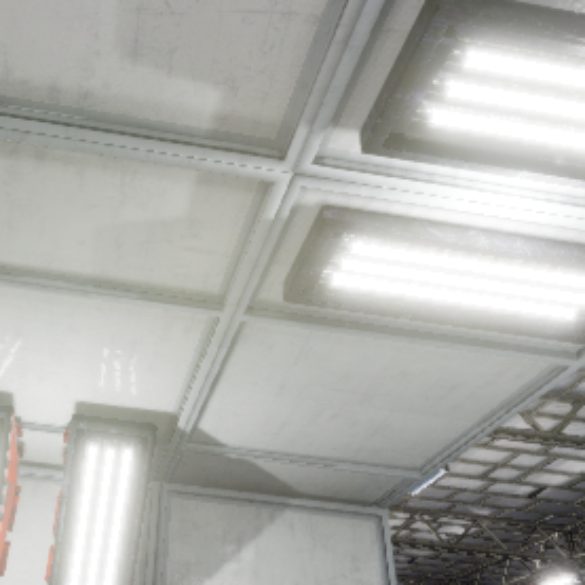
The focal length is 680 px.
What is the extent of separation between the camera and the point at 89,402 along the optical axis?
4477mm

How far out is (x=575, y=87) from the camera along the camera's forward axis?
2545 mm

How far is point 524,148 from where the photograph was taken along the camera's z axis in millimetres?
2728

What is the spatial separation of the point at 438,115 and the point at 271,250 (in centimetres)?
96

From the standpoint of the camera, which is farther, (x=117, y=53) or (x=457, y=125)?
(x=457, y=125)

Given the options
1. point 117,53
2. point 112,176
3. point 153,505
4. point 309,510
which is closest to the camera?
point 117,53

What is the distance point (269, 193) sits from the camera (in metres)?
2.87

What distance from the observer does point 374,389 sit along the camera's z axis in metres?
4.43

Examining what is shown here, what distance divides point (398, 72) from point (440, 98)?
205 millimetres

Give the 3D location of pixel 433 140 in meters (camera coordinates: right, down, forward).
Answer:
(0.48, -0.55, 2.63)

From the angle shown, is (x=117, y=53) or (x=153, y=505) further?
(x=153, y=505)

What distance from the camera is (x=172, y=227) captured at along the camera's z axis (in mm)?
3067

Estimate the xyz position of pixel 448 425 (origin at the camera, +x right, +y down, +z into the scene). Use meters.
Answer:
(1.00, 0.91, 4.88)

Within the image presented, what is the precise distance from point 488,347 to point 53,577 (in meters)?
3.28

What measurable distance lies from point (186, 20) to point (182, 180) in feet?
2.44

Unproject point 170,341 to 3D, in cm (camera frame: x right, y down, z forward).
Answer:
(-73, 29, 387)

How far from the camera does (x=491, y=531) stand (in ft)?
75.9

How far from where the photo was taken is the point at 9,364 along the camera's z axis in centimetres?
402

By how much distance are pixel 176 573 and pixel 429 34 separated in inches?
176

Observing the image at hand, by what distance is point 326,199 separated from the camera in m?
2.99

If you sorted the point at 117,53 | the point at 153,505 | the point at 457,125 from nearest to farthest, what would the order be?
the point at 117,53
the point at 457,125
the point at 153,505

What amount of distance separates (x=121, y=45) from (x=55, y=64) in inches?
10.1
